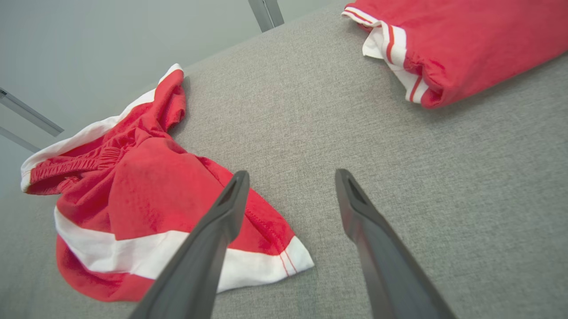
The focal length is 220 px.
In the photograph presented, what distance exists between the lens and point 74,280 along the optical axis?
161 millimetres

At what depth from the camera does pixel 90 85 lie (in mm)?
786

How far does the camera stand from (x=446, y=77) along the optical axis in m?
0.14

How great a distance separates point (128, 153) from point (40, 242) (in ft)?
0.75

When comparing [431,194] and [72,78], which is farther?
[72,78]

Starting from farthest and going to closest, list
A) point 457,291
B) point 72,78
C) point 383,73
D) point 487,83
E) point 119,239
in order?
point 72,78, point 383,73, point 119,239, point 487,83, point 457,291

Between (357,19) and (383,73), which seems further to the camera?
(357,19)

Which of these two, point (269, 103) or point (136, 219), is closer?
point (136, 219)

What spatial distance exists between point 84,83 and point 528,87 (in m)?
1.12

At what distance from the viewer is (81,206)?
176 mm

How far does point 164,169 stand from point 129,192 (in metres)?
0.04

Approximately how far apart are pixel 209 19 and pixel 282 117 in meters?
0.60

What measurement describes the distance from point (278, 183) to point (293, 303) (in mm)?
83

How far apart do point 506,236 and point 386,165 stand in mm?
74

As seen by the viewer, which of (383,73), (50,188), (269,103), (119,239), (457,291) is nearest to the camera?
(457,291)

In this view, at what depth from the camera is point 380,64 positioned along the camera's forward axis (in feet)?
0.69

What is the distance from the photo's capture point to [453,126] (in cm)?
15.4

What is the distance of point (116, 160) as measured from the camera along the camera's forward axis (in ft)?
0.82

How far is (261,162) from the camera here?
0.645 ft

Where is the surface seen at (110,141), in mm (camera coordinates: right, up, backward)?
(-209, 21, -262)

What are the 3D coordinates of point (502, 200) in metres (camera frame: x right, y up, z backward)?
(0.127, -0.024, -0.123)

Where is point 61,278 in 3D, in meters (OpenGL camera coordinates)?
(-0.235, -0.126, -0.220)

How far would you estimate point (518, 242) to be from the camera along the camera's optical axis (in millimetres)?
112
